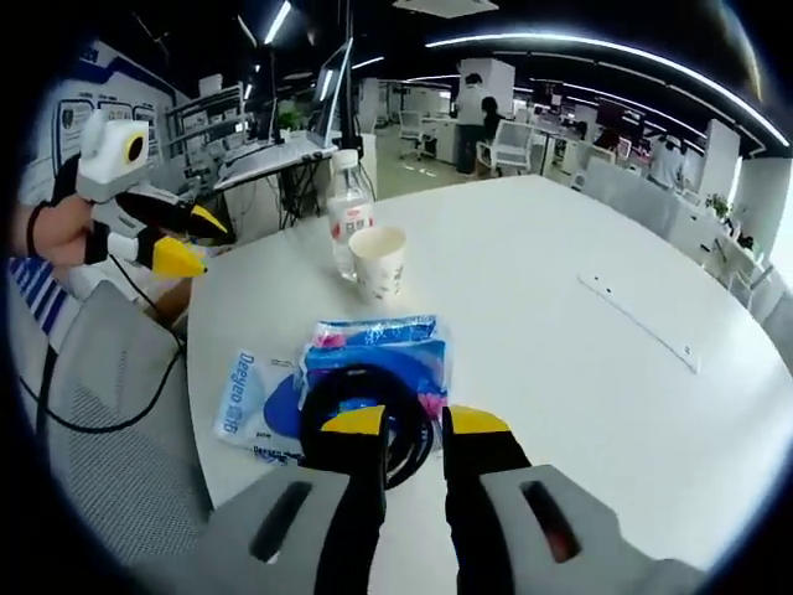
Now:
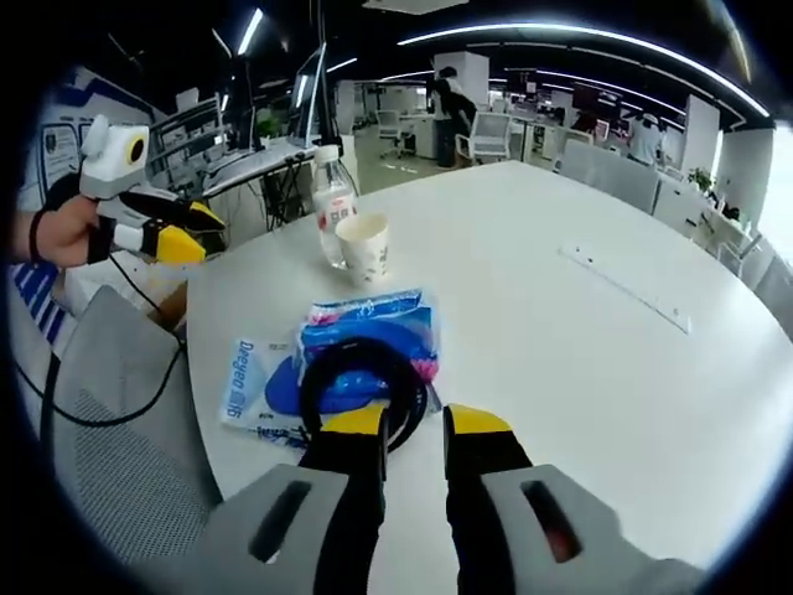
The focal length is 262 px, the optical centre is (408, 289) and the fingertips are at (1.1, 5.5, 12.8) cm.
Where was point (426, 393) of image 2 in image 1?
[432, 429]
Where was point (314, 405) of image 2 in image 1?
[314, 433]
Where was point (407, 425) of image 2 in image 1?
[410, 458]
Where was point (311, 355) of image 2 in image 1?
[314, 377]
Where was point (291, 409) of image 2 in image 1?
[290, 431]
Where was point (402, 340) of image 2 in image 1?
[410, 371]
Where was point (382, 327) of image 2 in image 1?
[391, 357]
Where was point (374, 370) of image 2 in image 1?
[380, 399]
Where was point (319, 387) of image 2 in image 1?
[320, 413]
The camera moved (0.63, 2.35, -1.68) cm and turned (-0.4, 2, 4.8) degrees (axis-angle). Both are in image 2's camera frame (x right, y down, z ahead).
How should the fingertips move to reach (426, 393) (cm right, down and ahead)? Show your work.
Same point in image 1: (432, 429)
Lens distortion: too large to triangulate
Estimated depth: about 20.3 cm
Right of the camera: about 1.4 cm
Down from the camera: about 8.5 cm
Offset = (right, down, depth) - fingertips = (1.4, 8.5, 20.3) - (1.1, 5.5, 12.8) = (0.3, 3.0, 7.5) cm
If I closed now, would that point be between the fingertips? no
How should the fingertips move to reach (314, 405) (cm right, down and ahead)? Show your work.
Same point in image 1: (314, 433)
Lens distortion: too large to triangulate
Estimated depth: about 19.4 cm
Right of the camera: about -8.0 cm
Down from the camera: about 9.8 cm
Offset = (right, down, depth) - fingertips = (-8.0, 9.8, 19.4) - (1.1, 5.5, 12.8) = (-9.1, 4.3, 6.6) cm
If I closed now, would that point be between the fingertips? no
